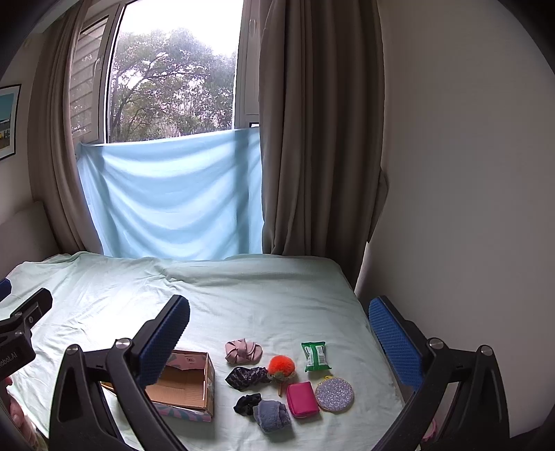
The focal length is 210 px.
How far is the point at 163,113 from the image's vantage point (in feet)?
2.90

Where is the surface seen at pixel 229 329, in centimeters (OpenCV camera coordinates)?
(-16.2, 30.9, 65.5)

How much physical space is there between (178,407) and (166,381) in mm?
158

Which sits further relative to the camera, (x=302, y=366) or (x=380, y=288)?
(x=380, y=288)

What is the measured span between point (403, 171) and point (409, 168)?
38mm

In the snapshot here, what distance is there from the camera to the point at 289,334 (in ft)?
2.12

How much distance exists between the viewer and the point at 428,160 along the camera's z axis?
0.55 metres

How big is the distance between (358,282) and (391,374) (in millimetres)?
651

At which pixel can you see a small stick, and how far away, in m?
[282, 369], 0.480 m

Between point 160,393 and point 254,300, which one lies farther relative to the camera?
point 254,300

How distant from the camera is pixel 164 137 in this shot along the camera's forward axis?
94.2 centimetres

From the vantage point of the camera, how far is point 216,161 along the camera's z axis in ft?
3.29

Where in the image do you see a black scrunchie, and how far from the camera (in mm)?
(247, 403), 407 mm

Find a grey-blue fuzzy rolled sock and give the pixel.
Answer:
[272,415]

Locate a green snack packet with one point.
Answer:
[314, 356]

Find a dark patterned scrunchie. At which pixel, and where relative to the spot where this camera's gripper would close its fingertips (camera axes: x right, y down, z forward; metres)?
[245,377], offset (-0.088, 0.338, 0.345)

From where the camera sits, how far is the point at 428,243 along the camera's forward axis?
0.58m

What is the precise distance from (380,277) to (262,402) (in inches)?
28.78

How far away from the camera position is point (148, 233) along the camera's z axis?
112.3 centimetres

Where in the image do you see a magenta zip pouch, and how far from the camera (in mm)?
(304,399), 412 mm

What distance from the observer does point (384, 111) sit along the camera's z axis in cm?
74.3

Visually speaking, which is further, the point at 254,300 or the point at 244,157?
the point at 244,157

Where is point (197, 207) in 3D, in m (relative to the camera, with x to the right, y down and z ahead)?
(-0.438, -0.159, 1.094)
